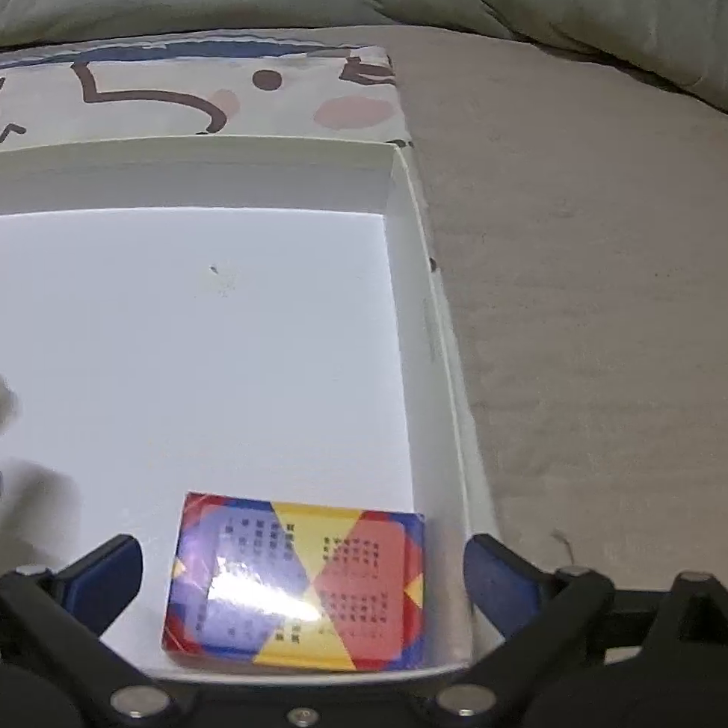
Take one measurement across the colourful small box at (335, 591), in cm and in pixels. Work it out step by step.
Real size ≈ 8.9 cm
Endpoints: (171, 575), (425, 600)
Apparent size = √((425 - 171)² + (600 - 575)²) = 255 px
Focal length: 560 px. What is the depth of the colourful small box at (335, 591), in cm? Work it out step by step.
Depth = focal length · real size / apparent size = 560 · 8.9 / 255 = 19.5 cm
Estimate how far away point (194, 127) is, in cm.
39.0
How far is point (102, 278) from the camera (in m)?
0.288
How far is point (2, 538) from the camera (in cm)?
20.6
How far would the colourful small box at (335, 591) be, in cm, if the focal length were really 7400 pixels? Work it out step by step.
Depth = focal length · real size / apparent size = 7400 · 8.9 / 255 = 258.3 cm
